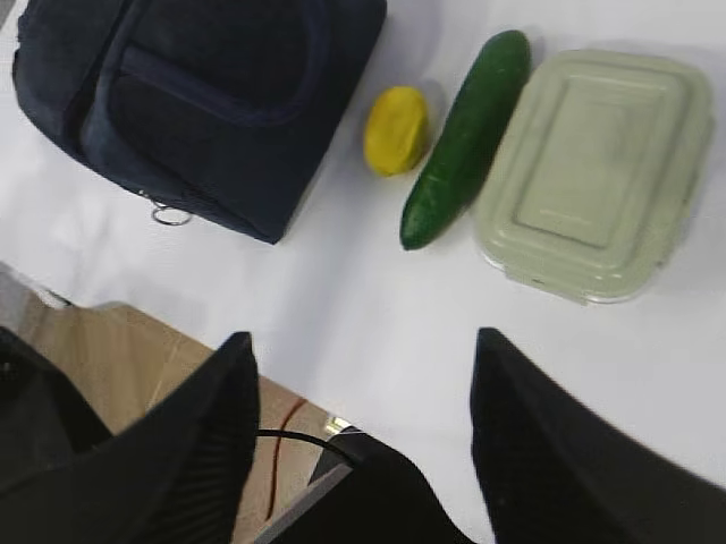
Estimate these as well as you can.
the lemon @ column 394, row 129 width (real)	5 cm.
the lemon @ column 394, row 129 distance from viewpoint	40 cm.
